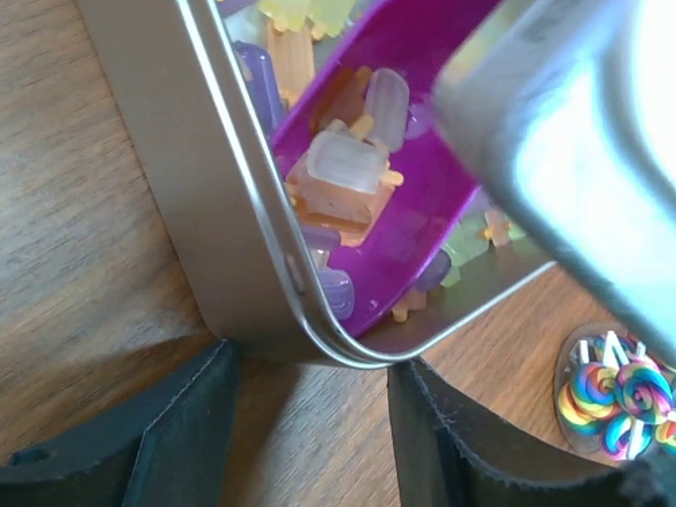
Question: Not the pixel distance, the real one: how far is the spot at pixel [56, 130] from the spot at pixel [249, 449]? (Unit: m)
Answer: 0.10 m

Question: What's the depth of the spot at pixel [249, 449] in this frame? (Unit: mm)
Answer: 153 mm

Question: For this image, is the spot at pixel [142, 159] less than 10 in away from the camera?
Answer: yes

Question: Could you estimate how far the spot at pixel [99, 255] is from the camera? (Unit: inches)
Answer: 5 in

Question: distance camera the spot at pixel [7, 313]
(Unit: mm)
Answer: 122 mm

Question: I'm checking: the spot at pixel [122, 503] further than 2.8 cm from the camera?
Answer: yes

